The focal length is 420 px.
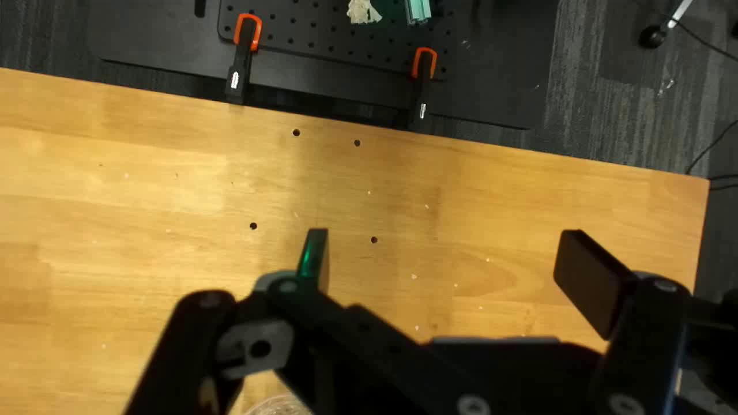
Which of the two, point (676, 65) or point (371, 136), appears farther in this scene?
point (676, 65)

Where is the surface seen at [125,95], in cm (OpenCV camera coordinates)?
(-30.8, -14.4, 53.5)

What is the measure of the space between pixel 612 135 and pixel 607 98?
0.133 metres

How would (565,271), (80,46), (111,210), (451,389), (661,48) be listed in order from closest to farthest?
(451,389) < (565,271) < (111,210) < (80,46) < (661,48)

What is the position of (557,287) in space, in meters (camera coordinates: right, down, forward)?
(0.284, 0.120, 0.641)

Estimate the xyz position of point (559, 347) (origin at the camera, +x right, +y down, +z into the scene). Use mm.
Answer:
(43, 31, 95)

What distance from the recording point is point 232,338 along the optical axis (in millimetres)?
102

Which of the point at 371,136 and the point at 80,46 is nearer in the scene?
the point at 371,136

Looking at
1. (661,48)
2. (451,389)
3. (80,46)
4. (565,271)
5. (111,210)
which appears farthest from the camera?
(661,48)

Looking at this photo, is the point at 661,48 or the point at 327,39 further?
the point at 661,48

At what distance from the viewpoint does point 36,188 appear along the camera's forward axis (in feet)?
1.703

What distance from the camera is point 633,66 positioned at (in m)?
1.532

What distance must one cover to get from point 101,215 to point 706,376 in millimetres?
597

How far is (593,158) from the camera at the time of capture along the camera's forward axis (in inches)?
59.49

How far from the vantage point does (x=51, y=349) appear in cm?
52.2

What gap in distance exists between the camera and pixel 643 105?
1.541m

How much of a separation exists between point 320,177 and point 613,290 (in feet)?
1.563

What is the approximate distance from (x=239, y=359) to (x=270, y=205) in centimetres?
46.8

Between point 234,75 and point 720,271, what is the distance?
6.253 feet

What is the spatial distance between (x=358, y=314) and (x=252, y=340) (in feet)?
0.110

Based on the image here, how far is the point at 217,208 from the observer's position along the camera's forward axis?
552mm

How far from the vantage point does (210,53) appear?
55.7 centimetres

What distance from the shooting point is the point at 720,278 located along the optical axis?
5.314ft
